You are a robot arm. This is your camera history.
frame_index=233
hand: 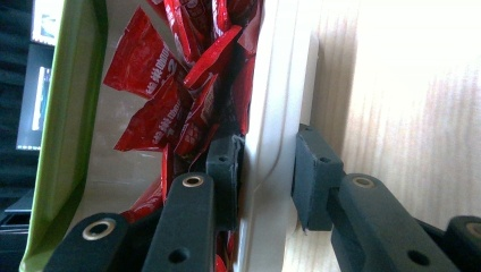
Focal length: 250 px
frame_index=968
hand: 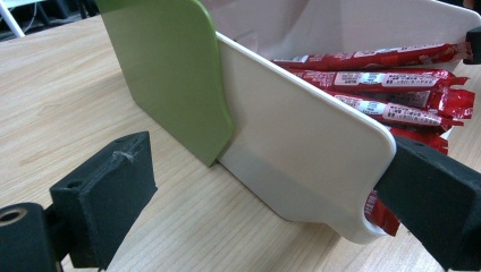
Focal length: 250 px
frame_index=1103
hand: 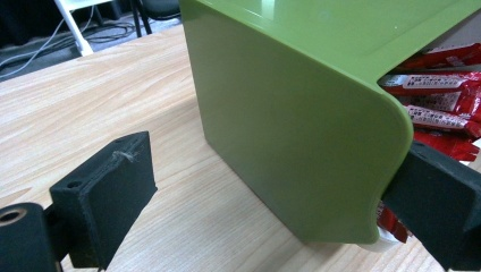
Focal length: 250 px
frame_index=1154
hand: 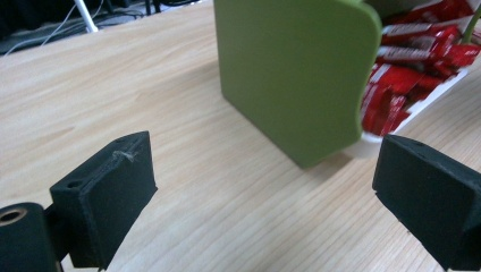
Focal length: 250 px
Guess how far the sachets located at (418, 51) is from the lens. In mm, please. 161 millimetres
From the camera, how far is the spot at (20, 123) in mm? 242 millimetres
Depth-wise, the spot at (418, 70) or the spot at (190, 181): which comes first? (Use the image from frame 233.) The spot at (190, 181)
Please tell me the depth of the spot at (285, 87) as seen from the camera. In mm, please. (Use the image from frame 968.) 90 millimetres
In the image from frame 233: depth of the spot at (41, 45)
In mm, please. 1781 millimetres
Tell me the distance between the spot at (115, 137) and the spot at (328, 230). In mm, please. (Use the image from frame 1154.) 197 millimetres
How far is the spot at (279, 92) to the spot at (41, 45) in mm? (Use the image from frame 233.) 2330 millimetres
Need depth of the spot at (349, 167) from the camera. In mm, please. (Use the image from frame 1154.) 203 millimetres
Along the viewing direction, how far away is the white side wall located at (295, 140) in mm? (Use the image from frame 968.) 103 millimetres
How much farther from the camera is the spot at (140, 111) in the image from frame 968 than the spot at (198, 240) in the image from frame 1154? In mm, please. 81 millimetres
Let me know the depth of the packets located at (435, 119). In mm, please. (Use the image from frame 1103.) 126 millimetres
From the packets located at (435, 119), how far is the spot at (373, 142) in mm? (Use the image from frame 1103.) 74 millimetres
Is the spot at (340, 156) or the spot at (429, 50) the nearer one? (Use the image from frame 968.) The spot at (340, 156)
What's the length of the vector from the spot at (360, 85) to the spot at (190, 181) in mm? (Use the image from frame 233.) 96 millimetres
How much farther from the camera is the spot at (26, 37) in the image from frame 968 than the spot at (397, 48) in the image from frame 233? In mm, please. 240 millimetres
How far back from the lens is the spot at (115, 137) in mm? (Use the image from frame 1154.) 228 millimetres
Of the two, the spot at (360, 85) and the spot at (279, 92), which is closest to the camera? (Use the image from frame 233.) The spot at (279, 92)
